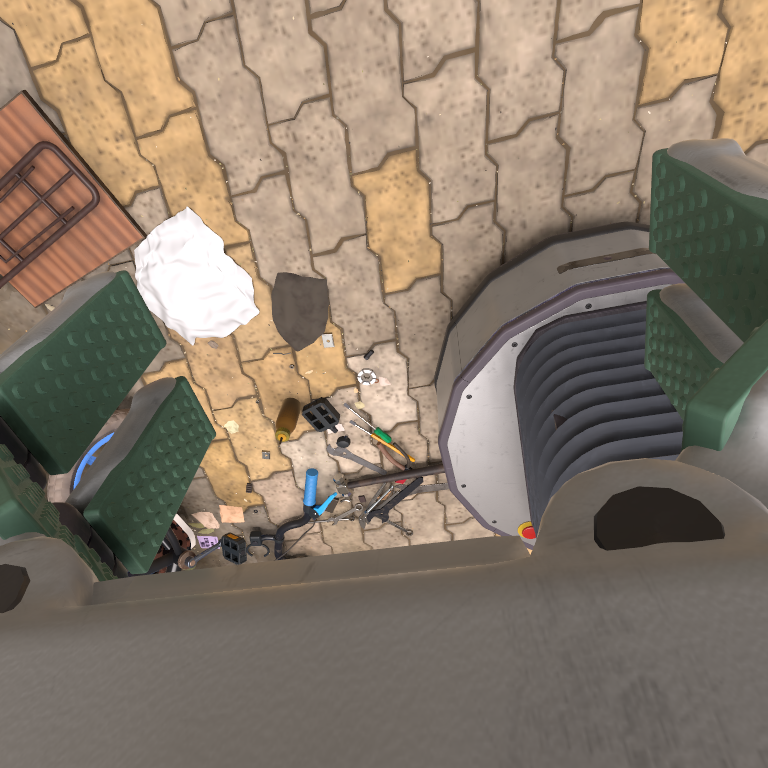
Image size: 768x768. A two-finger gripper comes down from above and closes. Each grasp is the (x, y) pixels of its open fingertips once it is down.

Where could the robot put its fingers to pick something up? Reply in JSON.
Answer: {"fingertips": [[353, 372], [381, 376]]}

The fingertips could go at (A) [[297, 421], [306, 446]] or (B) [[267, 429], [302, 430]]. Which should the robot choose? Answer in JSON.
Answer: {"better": "B", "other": "misses"}

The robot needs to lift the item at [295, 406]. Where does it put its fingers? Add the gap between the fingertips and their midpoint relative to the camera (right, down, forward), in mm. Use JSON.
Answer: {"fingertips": [[272, 424], [296, 431]], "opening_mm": 51, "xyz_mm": [-205, 91, 1125]}

